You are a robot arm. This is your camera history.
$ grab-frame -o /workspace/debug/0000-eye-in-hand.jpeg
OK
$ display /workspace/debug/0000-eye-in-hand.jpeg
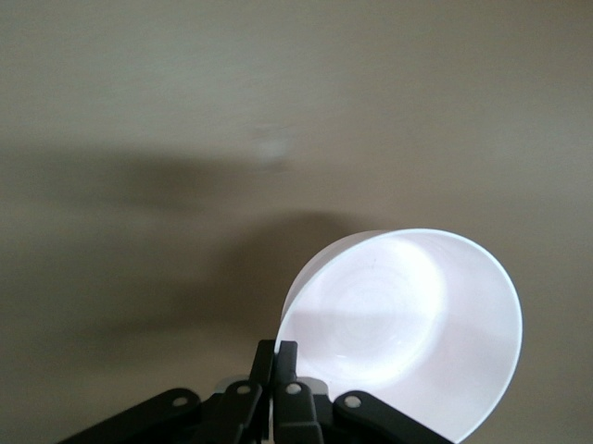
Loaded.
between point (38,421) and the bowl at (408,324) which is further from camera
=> point (38,421)
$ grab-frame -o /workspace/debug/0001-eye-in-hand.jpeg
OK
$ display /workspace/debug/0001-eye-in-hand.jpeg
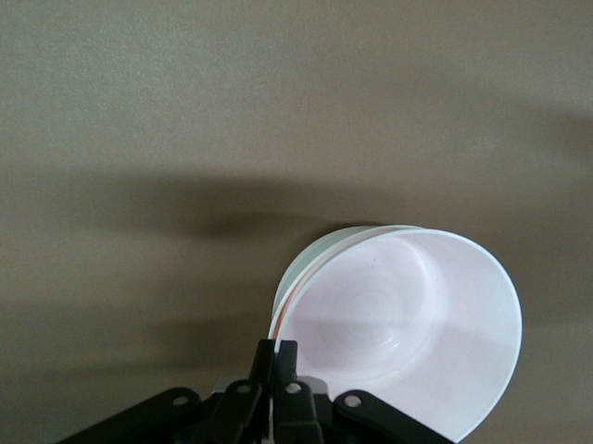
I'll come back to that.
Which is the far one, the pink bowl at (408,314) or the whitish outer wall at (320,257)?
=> the pink bowl
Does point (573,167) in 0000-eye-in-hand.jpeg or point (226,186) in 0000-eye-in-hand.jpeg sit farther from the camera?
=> point (573,167) in 0000-eye-in-hand.jpeg
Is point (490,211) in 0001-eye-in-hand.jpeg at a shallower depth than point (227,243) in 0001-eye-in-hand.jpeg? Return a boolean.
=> false
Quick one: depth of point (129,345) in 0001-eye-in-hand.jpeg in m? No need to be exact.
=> around 0.20 m
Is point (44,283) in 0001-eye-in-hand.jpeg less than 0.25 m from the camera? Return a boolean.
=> true
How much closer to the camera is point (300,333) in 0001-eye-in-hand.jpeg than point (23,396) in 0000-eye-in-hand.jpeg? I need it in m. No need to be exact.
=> 0.03 m
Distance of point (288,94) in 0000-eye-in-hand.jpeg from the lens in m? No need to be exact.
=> around 0.23 m
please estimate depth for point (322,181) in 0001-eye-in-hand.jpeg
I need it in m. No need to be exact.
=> around 0.20 m
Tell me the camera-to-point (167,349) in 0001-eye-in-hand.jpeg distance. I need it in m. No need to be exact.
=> around 0.20 m
